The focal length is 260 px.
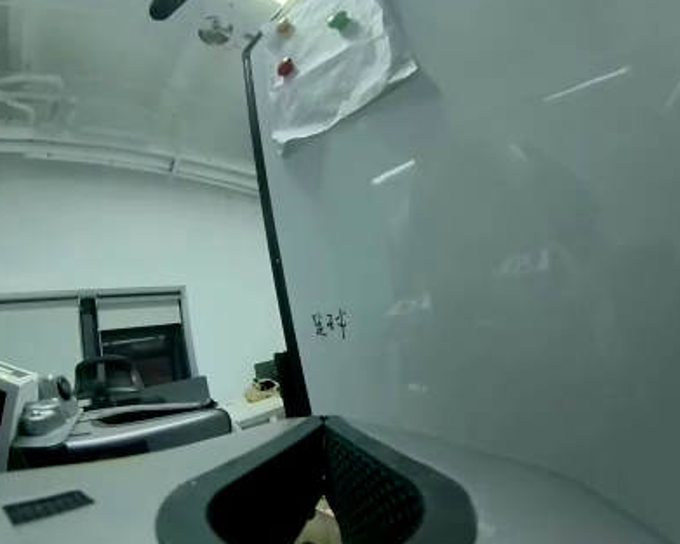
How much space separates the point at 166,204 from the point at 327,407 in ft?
8.174

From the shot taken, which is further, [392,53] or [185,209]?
[185,209]

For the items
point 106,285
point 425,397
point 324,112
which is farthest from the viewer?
point 106,285

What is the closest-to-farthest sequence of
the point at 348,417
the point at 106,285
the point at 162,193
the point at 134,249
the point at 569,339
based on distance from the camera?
the point at 569,339 → the point at 348,417 → the point at 106,285 → the point at 134,249 → the point at 162,193

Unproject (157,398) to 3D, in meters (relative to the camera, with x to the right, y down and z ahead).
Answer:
(-0.812, 0.554, 0.938)

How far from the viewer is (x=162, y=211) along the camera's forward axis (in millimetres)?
2033

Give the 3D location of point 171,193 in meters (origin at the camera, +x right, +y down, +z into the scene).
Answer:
(-1.535, -0.745, 2.129)

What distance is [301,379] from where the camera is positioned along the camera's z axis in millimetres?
299

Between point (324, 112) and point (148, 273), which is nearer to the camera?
point (324, 112)

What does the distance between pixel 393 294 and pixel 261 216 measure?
9.037ft

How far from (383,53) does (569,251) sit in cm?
25.1

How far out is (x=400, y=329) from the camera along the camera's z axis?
22.3 centimetres

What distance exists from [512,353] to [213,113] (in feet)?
9.945

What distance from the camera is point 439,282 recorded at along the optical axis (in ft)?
0.666

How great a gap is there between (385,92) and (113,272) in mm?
2265

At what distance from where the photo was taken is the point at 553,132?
0.484 feet

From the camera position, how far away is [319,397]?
11.13 inches

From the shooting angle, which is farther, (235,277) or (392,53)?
(235,277)

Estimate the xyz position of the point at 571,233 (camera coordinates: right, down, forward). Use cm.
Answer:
(15.3, -2.8, 14.4)

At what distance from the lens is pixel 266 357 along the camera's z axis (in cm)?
227.4

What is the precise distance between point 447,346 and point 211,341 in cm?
220.3

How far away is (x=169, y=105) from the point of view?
199.7cm

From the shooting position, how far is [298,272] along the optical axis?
30.7 cm
